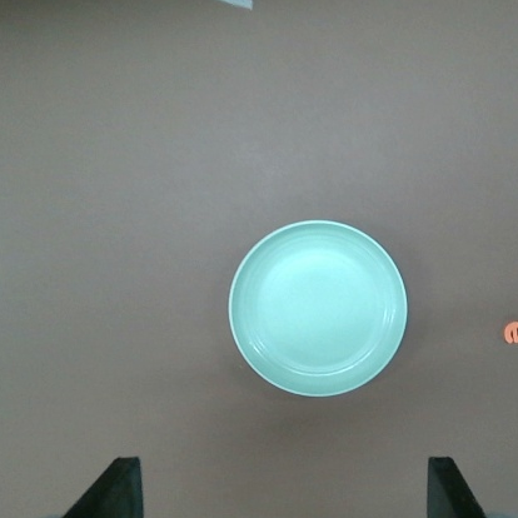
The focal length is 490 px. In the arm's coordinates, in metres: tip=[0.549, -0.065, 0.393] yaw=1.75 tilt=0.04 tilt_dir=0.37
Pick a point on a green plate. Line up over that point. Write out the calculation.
Green plate: pixel (319, 307)
Spot straight below the gripper: (305, 295)
Offset right in the image ≈ 0.016 m
Offset up in the image ≈ -0.013 m
Image right, in the arm's axes = (cos(yaw), sin(yaw)) = (cos(1.75), sin(1.75)) = (-0.178, 0.984)
Image up, in the arm's axes = (-sin(yaw), cos(yaw)) = (-0.984, -0.178)
Move = offset right × image right + offset up × image up = 0.016 × (-0.178, 0.984) + (-0.013) × (-0.984, -0.178) = (0.010, 0.018) m
Goal = tip + move = (0.549, -0.065) + (0.010, 0.018) = (0.559, -0.047) m
Distance to move = √(0.010² + 0.018²) = 0.021 m
Lined up to begin with (within 0.02 m)? 0.021 ≥ 0.02, so no
